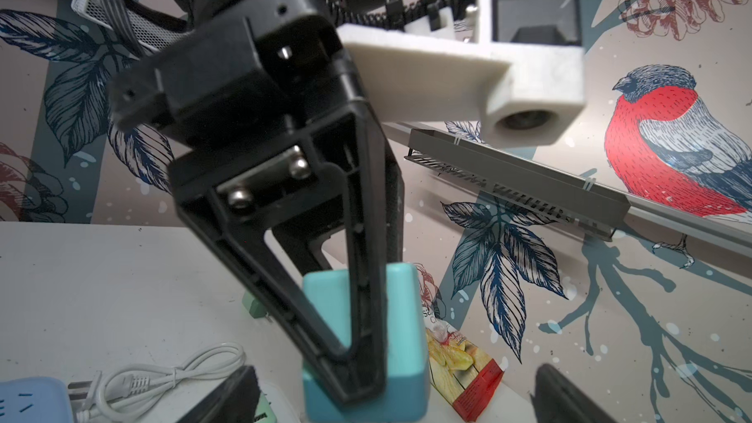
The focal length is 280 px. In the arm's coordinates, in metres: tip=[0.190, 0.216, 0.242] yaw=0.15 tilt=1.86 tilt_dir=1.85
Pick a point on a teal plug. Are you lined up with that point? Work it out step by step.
Teal plug: pixel (403, 319)
Spot straight below the gripper: (392, 377)
Gap right in the picture ≈ -0.004 m
Gap up in the picture ≈ 0.001 m
Picture right, in the arm's axes = (cos(yaw), sin(yaw)) = (cos(0.15), sin(0.15)) = (0.989, 0.149)
Picture up, in the arm's axes = (-sin(yaw), cos(yaw)) = (-0.149, 0.989)
Move = gap right × picture right + gap up × picture up = -0.004 × (0.989, 0.149) + 0.001 × (-0.149, 0.989) = (-0.004, 0.000) m
New position = tip + move = (0.190, 0.216) + (-0.004, 0.000) = (0.186, 0.216) m
Length of the move = √((-0.004)² + 0.000²) = 0.004 m
Lined up (within 0.02 m)? 0.004 < 0.02, so yes
